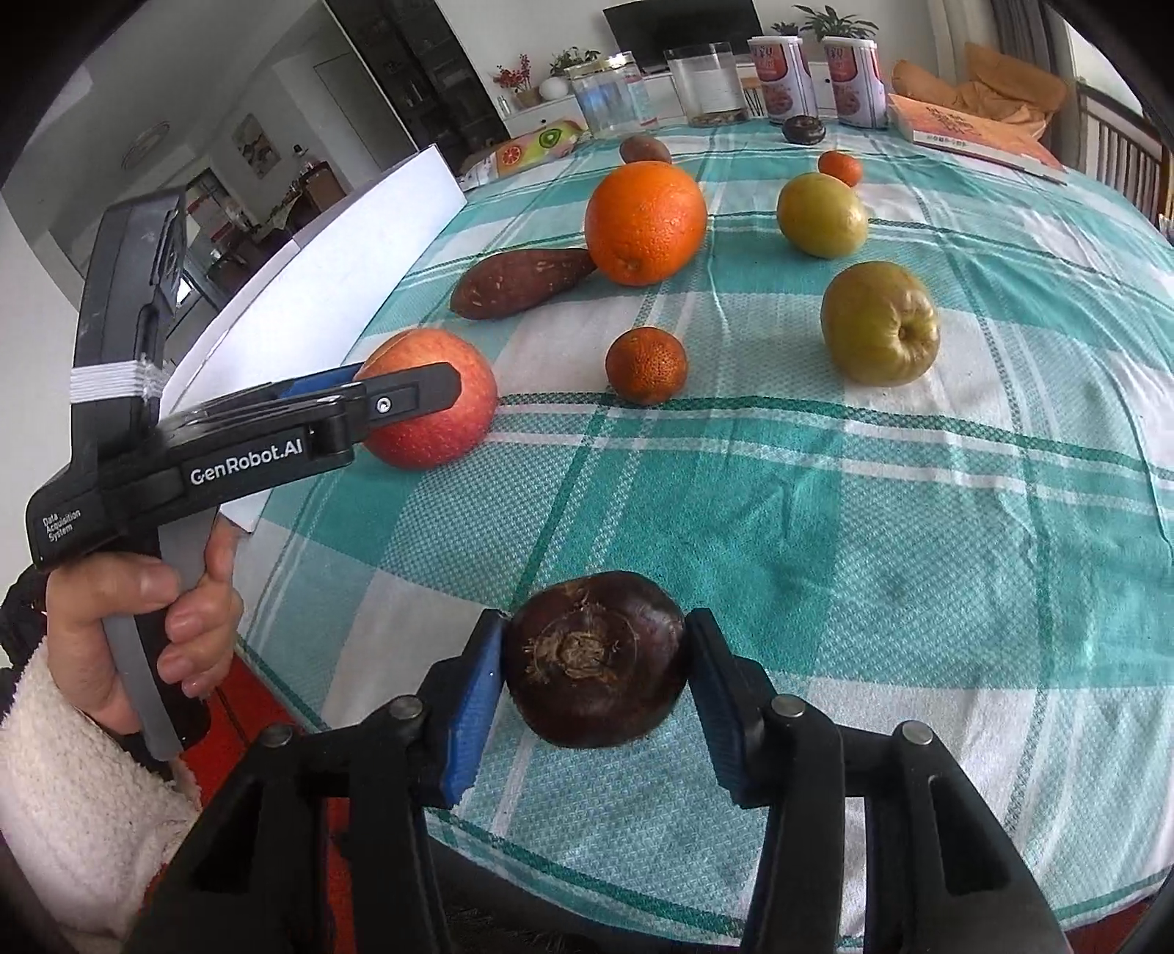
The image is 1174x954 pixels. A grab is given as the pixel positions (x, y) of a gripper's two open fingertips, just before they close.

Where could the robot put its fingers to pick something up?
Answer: [[781, 373], [958, 328]]

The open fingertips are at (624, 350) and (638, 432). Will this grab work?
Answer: Yes

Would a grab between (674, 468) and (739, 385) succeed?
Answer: No

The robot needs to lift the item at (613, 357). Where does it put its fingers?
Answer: [[572, 377], [740, 381]]

